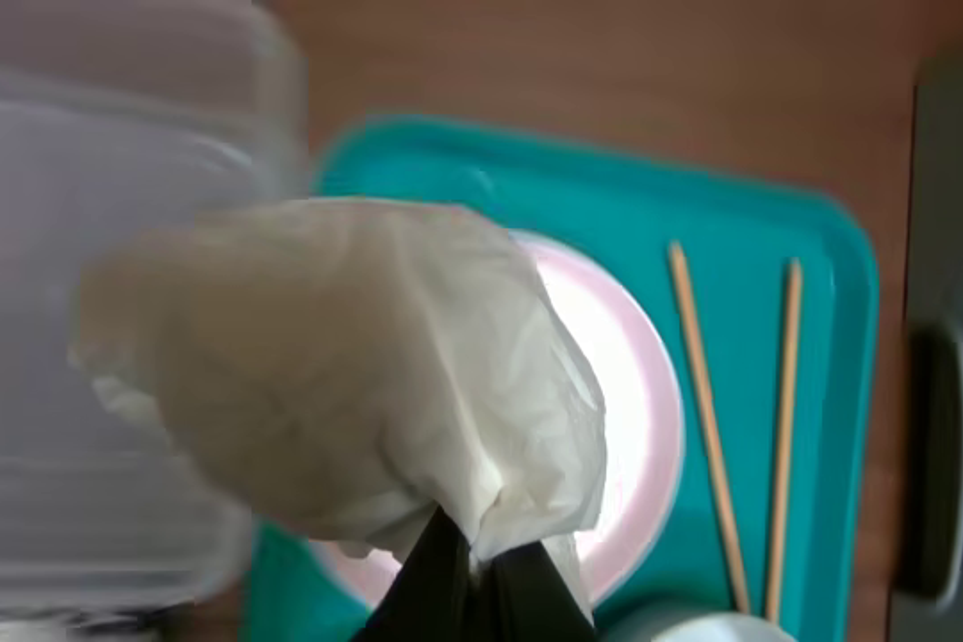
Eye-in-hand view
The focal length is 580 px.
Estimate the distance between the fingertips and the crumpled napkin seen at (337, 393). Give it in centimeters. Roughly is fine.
3 centimeters

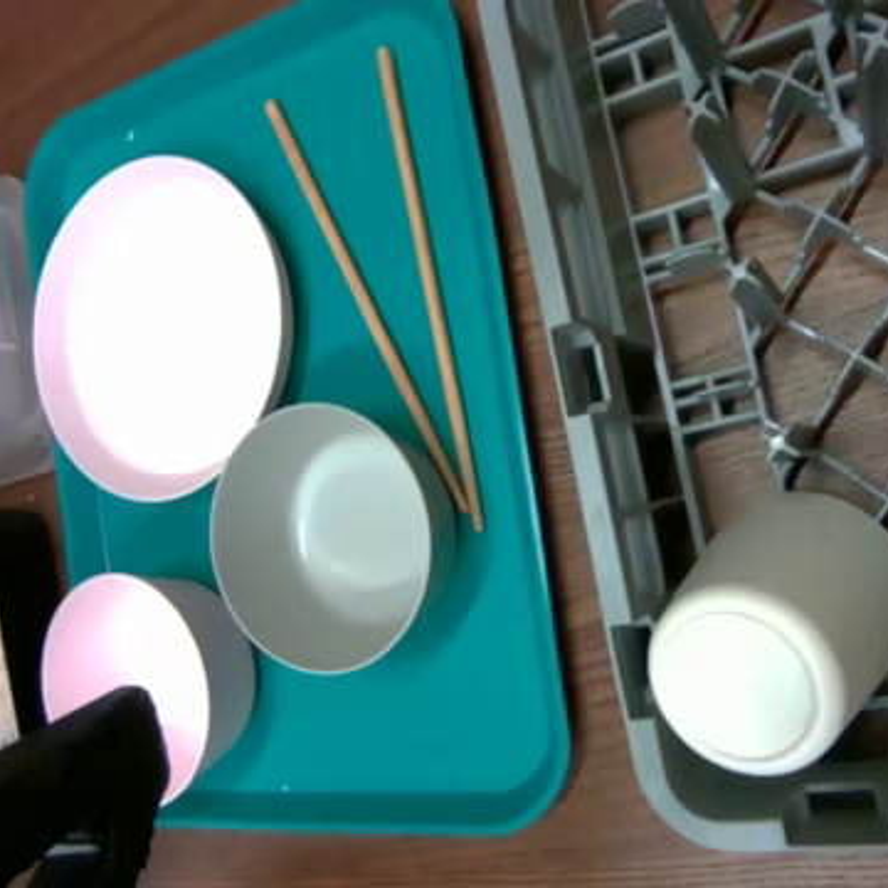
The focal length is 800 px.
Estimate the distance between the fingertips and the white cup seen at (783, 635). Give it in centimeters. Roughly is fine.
14 centimeters

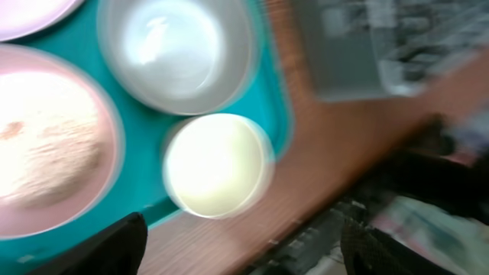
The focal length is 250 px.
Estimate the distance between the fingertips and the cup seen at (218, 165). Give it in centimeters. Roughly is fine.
10 centimeters

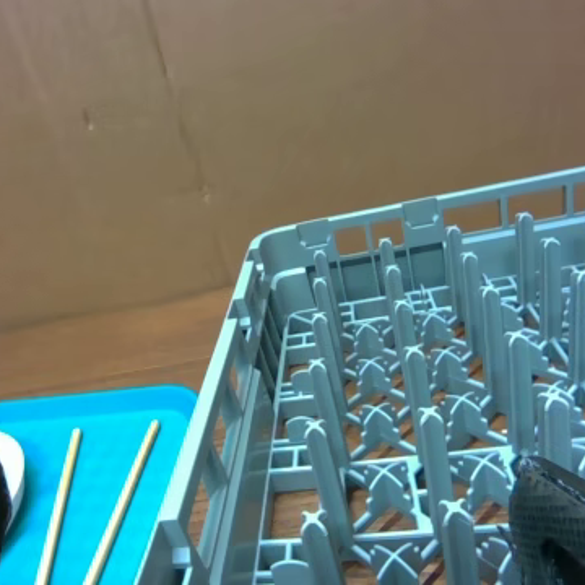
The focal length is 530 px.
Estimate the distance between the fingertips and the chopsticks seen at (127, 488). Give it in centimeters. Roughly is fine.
30 centimeters

